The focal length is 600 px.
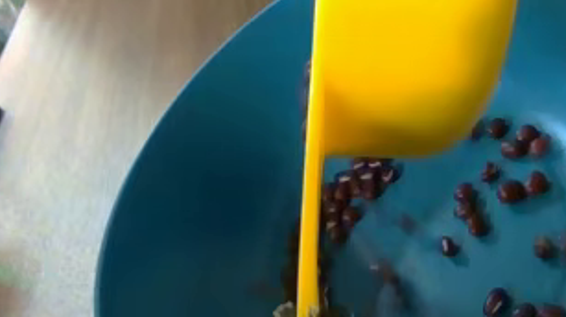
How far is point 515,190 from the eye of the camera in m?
0.205

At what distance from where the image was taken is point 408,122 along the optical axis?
104mm

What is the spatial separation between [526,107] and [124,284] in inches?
5.82

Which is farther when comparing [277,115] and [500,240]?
[277,115]

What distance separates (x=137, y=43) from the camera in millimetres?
571

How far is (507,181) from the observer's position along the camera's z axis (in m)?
0.208

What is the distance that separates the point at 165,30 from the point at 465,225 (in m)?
0.405

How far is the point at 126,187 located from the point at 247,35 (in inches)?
2.86

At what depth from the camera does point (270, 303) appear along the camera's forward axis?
8.97 inches

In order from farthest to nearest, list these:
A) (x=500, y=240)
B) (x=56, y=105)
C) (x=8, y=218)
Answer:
1. (x=56, y=105)
2. (x=8, y=218)
3. (x=500, y=240)

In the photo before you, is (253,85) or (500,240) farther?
(253,85)

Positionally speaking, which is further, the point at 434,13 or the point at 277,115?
the point at 277,115

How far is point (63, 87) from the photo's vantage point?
613 mm

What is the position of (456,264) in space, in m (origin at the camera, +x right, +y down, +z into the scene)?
(0.061, 0.037, 0.208)

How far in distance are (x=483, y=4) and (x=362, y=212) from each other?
157mm

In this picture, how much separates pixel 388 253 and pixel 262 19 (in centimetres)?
10.2

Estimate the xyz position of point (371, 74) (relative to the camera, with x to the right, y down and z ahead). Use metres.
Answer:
(0.015, -0.014, 0.100)

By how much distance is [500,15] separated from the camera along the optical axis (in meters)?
0.098

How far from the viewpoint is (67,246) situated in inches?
16.59

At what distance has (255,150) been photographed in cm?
23.9

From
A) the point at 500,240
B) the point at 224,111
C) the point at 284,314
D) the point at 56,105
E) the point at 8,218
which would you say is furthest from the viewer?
the point at 56,105

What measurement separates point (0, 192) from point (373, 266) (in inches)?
16.68

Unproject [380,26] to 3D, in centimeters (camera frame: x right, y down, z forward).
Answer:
(1.6, -2.2, 9.7)
